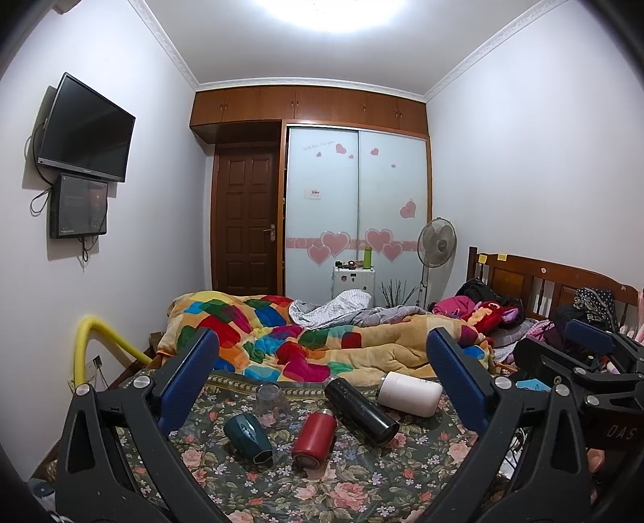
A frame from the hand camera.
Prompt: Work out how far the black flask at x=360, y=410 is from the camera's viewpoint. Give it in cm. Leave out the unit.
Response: 41.2

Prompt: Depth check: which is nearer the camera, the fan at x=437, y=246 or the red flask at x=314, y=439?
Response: red flask

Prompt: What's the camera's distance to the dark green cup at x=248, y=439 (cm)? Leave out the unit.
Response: 32.8

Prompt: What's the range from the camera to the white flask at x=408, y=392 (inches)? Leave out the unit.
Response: 17.3

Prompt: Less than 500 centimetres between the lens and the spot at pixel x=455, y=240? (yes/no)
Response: Yes.

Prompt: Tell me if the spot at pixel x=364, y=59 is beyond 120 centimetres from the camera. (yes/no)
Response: Yes.

